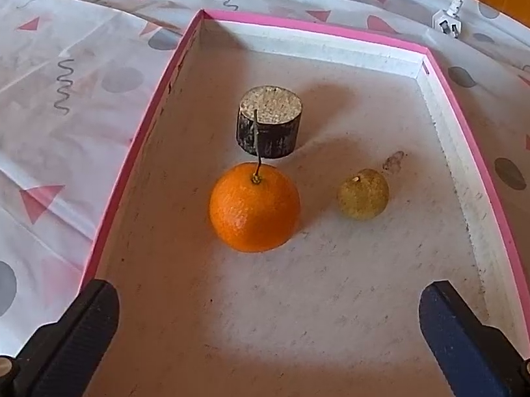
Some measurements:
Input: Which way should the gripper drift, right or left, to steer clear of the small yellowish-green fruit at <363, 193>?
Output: left
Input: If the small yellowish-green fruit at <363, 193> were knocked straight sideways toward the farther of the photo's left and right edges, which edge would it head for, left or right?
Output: left
